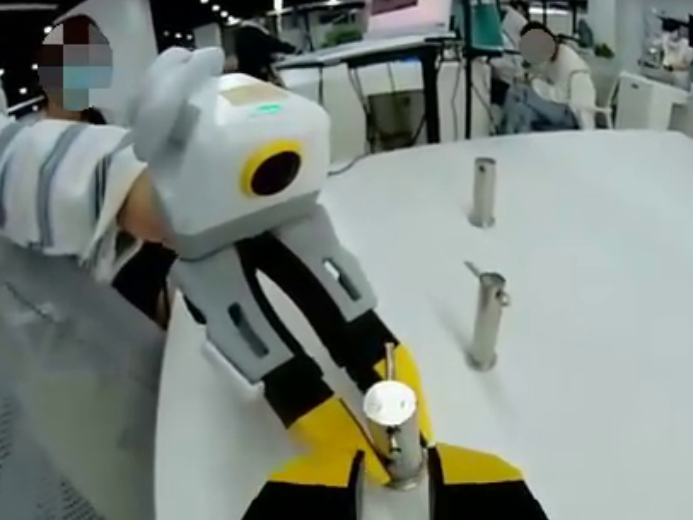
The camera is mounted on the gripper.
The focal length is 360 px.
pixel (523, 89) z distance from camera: 1658 millimetres
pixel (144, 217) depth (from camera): 182 millimetres
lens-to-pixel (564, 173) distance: 420 millimetres
